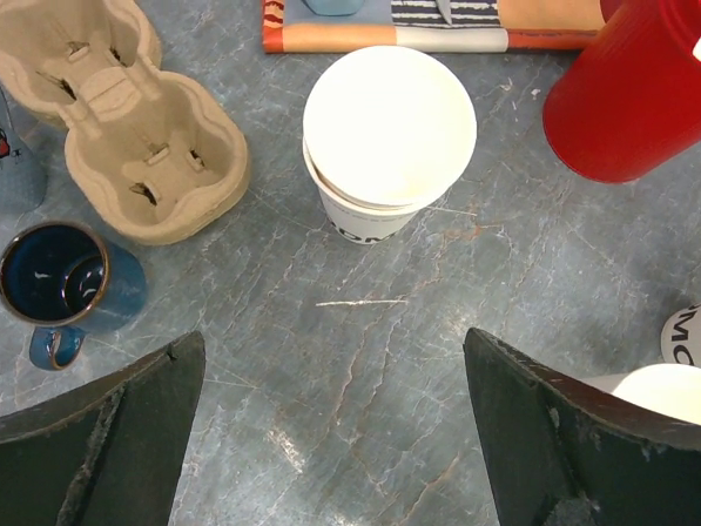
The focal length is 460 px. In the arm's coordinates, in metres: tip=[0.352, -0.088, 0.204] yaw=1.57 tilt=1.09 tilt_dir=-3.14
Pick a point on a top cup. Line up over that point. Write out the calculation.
Top cup: at (388, 114)
Where the gripper would land: (338, 362)
Gap right in the image ~ 0.028 m
Gap up in the image ~ 0.126 m
Image right, in the arm's axes = (cos(yaw), sin(yaw)) = (cos(1.57), sin(1.57)) = (0.001, 1.000)
Image up, in the arm's axes = (-sin(yaw), cos(yaw)) = (-1.000, 0.001)
Move = gap right * image right + gap up * image up = 0.028 * (0.001, 1.000) + 0.126 * (-1.000, 0.001) = (-0.126, 0.028) m
Goal = tip + move = (0.352, -0.088) + (-0.126, 0.028) = (0.226, -0.060) m
Distance to move = sqrt((-0.126)**2 + 0.028**2) = 0.129 m
Already lined up (within 0.02 m)? 0.129 >= 0.02, so no
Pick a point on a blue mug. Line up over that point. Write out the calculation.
Blue mug: at (69, 282)
Where the gripper would land: (338, 362)
Gap right in the image ~ -0.187 m
Gap up in the image ~ 0.054 m
Image right, in the arm's axes = (cos(yaw), sin(yaw)) = (cos(1.57), sin(1.57)) = (0.001, 1.000)
Image up, in the arm's axes = (-sin(yaw), cos(yaw)) = (-1.000, 0.001)
Move = gap right * image right + gap up * image up = -0.187 * (0.001, 1.000) + 0.054 * (-1.000, 0.001) = (-0.054, -0.187) m
Goal = tip + move = (0.352, -0.088) + (-0.054, -0.187) = (0.298, -0.275) m
Distance to move = sqrt((-0.054)**2 + (-0.187)**2) = 0.195 m
Already lined up (within 0.02 m)? 0.195 >= 0.02, so no
